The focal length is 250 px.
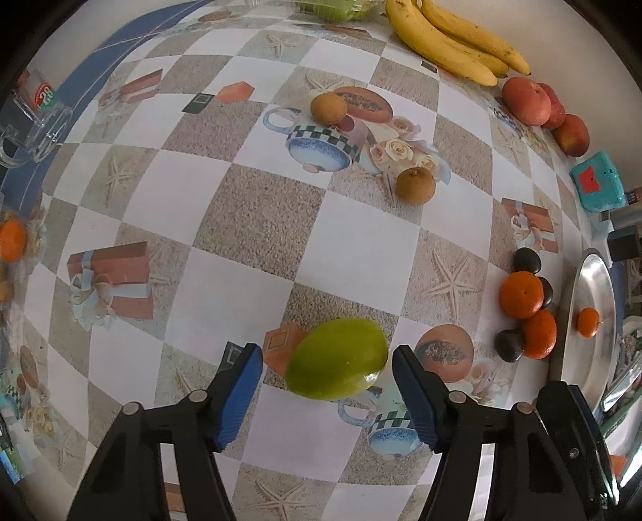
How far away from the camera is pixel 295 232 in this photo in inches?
5.66

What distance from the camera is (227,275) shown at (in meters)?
0.135

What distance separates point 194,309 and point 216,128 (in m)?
0.131

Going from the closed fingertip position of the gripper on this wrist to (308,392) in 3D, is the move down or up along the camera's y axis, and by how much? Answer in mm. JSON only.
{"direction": "down", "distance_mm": 18}

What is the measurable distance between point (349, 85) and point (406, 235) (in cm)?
14.2

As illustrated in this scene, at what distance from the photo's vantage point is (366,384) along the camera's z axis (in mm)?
111

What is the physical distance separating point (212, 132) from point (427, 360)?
0.727ft

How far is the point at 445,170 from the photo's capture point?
165 millimetres

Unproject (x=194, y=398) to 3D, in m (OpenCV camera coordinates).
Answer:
(-0.045, 0.040, 0.069)

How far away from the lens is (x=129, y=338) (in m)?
0.121

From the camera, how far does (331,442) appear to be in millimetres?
132

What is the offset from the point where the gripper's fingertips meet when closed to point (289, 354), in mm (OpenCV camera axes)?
(-20, 7, 5)

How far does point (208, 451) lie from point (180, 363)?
0.092 metres

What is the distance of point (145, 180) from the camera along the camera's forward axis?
0.435 feet

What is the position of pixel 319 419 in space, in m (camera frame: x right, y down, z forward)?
(-0.004, 0.084, 0.133)

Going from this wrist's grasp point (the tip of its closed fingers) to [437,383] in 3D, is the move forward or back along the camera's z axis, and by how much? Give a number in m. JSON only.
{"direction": "back", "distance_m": 0.051}

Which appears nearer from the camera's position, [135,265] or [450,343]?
[135,265]

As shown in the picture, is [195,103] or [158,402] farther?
[195,103]

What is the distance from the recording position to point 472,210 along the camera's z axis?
165mm

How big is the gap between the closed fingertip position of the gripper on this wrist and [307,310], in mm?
23

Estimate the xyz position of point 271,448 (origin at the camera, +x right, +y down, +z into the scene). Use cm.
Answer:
(-3.3, 10.5, 12.7)

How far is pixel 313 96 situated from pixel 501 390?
288 mm

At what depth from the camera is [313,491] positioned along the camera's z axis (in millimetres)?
126

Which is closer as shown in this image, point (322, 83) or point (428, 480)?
point (428, 480)

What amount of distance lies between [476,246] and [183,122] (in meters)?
0.248
